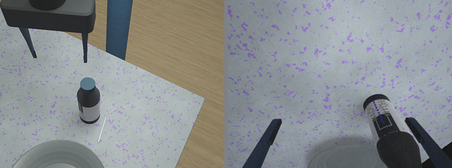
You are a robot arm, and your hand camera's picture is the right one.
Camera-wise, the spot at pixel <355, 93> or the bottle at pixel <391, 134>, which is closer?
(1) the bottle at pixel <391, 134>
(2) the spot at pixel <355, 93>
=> 1
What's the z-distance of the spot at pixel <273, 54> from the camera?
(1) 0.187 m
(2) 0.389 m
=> 1
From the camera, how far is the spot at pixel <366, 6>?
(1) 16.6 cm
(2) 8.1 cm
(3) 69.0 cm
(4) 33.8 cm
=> 1
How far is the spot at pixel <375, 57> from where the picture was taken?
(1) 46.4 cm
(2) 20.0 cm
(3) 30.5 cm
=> 2
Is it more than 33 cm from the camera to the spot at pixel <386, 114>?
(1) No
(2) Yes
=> 1
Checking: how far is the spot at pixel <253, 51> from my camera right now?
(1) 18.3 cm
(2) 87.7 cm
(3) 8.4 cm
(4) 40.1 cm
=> 1
